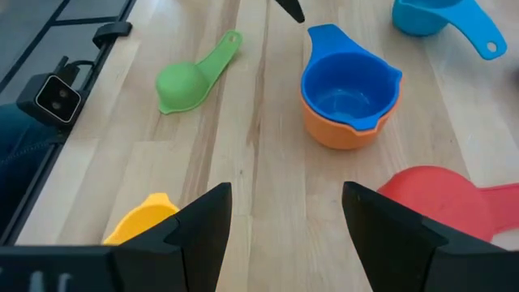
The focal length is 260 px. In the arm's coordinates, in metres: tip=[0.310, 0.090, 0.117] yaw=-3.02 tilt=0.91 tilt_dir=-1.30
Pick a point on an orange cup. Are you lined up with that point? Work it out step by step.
Orange cup: pixel (334, 134)
Going straight down, the gripper lands at: (302, 246)
Gap right in the image ≈ 0.035 m
Gap up in the image ≈ 0.080 m
Image right, in the arm's axes = (cos(yaw), sin(yaw)) = (cos(-3.02), sin(-3.02)) = (-0.993, -0.121)
Image up, in the arm's axes = (-sin(yaw), cos(yaw)) = (0.121, -0.993)
Move = gap right · image right + gap up · image up = 0.035 · (-0.993, -0.121) + 0.080 · (0.121, -0.993) = (-0.025, -0.084) m
Goal = tip + move = (0.310, 0.090) + (-0.025, -0.084) = (0.285, 0.006) m
Distance to move = √((-0.025)² + (-0.084)²) = 0.088 m
Lined up (within 0.02 m)? 0.088 ≥ 0.02, so no
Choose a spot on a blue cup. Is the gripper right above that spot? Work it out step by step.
Blue cup: pixel (422, 16)
Going straight down, the gripper lands at: (302, 246)
Gap right in the image ≈ 0.150 m
Gap up in the image ≈ 0.227 m
Image right, in the arm's axes = (cos(yaw), sin(yaw)) = (cos(-3.02), sin(-3.02)) = (-0.993, -0.121)
Image up, in the arm's axes = (-sin(yaw), cos(yaw)) = (0.121, -0.993)
Move = gap right · image right + gap up · image up = 0.150 · (-0.993, -0.121) + 0.227 · (0.121, -0.993) = (-0.121, -0.244) m
Goal = tip + move = (0.310, 0.090) + (-0.121, -0.244) = (0.189, -0.154) m
Distance to move = √((-0.121)² + (-0.244)²) = 0.272 m
Lined up (within 0.02 m)? 0.272 ≥ 0.02, so no
